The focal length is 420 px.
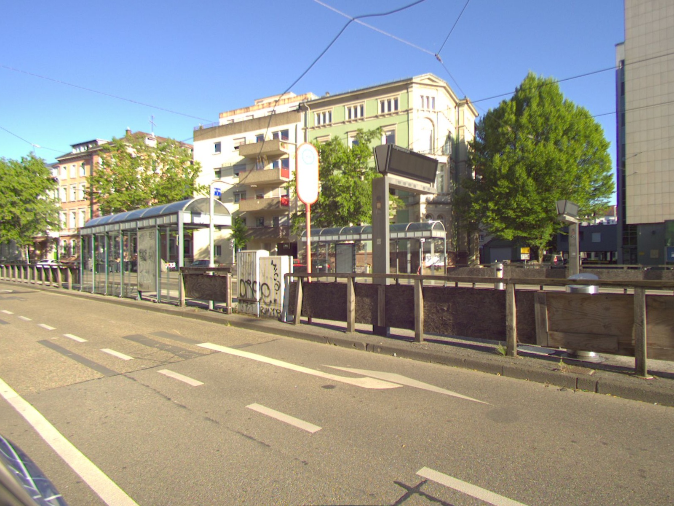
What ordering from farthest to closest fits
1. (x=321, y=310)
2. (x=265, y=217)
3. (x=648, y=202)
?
(x=265, y=217)
(x=648, y=202)
(x=321, y=310)

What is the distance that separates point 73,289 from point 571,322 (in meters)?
20.6

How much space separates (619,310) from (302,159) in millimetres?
5856

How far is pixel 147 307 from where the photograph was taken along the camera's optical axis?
11.9 m

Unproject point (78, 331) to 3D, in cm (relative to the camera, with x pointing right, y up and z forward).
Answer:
(-526, -155, 878)

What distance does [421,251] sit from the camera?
20096mm

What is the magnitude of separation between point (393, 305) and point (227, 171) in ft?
138

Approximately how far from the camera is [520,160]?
2907 cm

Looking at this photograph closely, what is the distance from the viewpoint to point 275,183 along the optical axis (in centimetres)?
4202

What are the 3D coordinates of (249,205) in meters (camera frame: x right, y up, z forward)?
(-8.71, 4.61, 42.26)

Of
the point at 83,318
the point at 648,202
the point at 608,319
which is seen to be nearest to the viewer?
the point at 608,319

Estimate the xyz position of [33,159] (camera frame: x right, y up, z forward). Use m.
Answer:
(-41.07, 12.30, 58.54)

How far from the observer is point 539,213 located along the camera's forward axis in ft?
94.4

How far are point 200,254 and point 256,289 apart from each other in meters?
40.7

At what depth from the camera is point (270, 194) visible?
42.9 meters

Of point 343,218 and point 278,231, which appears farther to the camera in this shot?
point 278,231

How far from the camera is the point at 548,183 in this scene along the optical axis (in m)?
27.7

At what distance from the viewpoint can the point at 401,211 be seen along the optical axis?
3583cm

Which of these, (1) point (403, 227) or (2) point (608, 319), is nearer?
(2) point (608, 319)

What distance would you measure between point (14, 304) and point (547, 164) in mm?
28889

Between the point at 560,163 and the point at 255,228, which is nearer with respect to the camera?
the point at 560,163

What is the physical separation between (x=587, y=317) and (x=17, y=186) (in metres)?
64.6

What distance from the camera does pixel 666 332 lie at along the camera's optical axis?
433 cm
